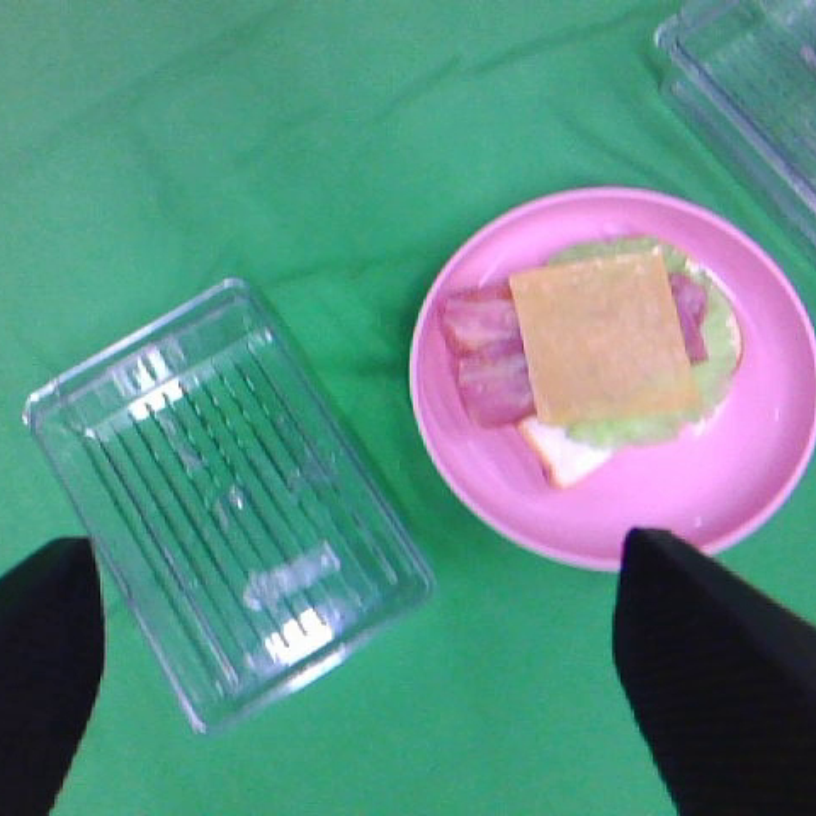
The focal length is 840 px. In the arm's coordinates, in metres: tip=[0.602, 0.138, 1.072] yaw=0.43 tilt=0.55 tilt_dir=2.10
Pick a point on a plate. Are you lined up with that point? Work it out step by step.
Plate: at (708, 485)
Where the gripper would land: (378, 546)
Offset right in the picture ≈ 0.175 m
Offset up in the picture ≈ 0.035 m
Picture right, in the arm's axes = (cos(yaw), sin(yaw)) = (cos(0.43), sin(0.43)) = (0.909, 0.417)
Picture up, in the arm's axes = (-sin(yaw), cos(yaw)) = (-0.417, 0.909)
Move = offset right × picture right + offset up × picture up = 0.175 × (0.909, 0.417) + 0.035 × (-0.417, 0.909) = (0.144, 0.105) m
New position = tip + move = (0.602, 0.138) + (0.144, 0.105) = (0.746, 0.243) m
Length of the move = √(0.144² + 0.105²) = 0.178 m
Lined up (within 0.02 m)? 0.178 ≥ 0.02, so no
